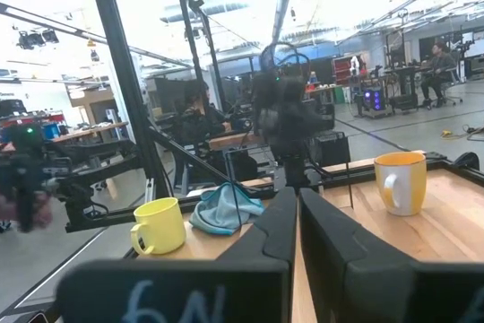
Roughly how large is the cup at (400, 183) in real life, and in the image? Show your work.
Actual span ≈ 12.2 cm
Edge pixels: (400, 152), (400, 215)
Span in the image = 215 - 152 = 63 px
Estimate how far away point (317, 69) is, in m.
4.713
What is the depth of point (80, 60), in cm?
396.1
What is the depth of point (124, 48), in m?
0.678
